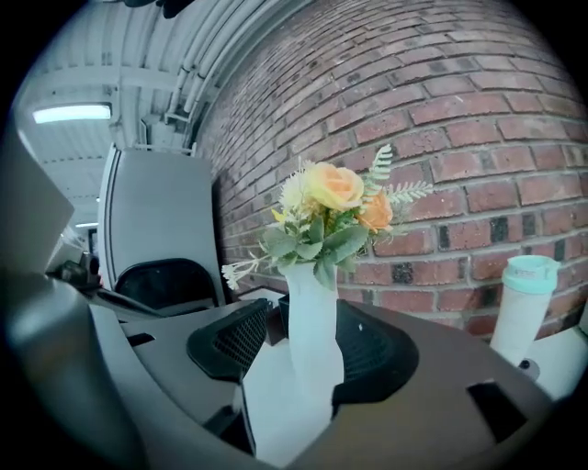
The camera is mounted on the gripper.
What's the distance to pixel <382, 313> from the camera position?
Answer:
70 mm
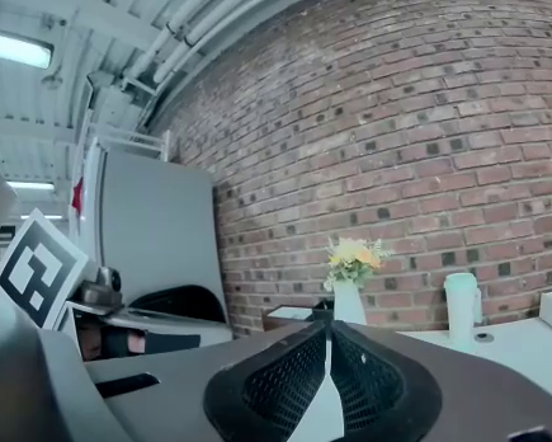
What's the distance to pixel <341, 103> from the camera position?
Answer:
637 mm
